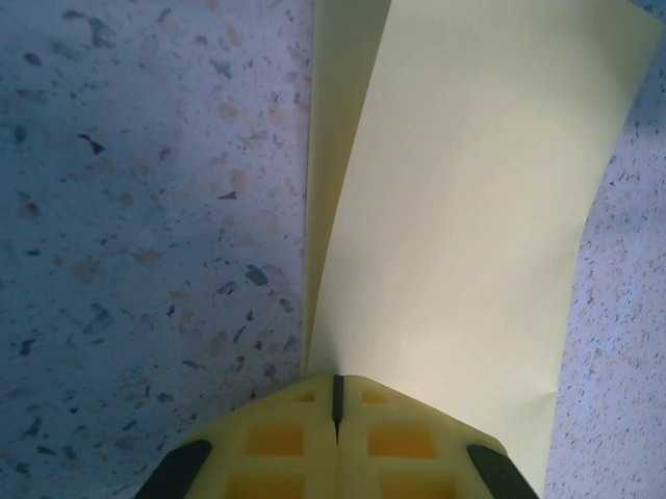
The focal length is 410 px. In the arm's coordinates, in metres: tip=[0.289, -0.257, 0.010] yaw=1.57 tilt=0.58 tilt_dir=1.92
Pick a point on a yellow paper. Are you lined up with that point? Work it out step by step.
Yellow paper: at (497, 101)
Going straight down, the gripper lands at: (334, 393)
Offset right in the picture ≈ 0.045 m
Offset up in the picture ≈ 0.066 m
Picture right, in the arm's axes = (cos(yaw), sin(yaw)) = (cos(1.57), sin(1.57)) = (0.001, 1.000)
Picture up, in the arm's axes = (-sin(yaw), cos(yaw)) = (-1.000, 0.001)
Move = offset right × picture right + offset up × picture up = 0.045 × (0.001, 1.000) + 0.066 × (-1.000, 0.001) = (-0.066, 0.045) m
Goal = tip + move = (0.289, -0.257) + (-0.066, 0.045) = (0.223, -0.212) m
Distance to move = √((-0.066)² + 0.045²) = 0.080 m
Lined up (within 0.02 m)? 0.080 ≥ 0.02, so no
